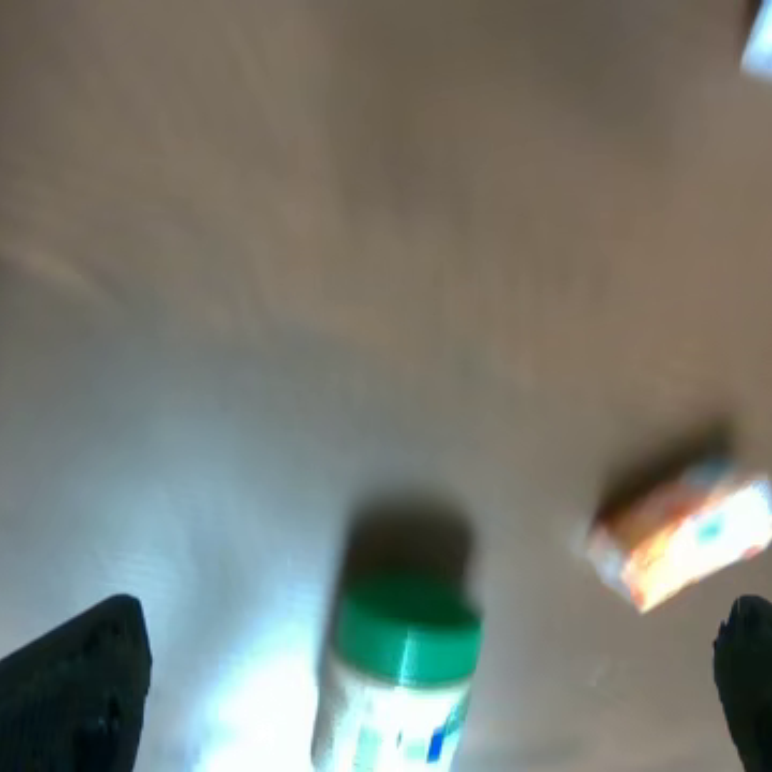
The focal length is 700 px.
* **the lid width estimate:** 0.065 m.
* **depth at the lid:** 0.301 m.
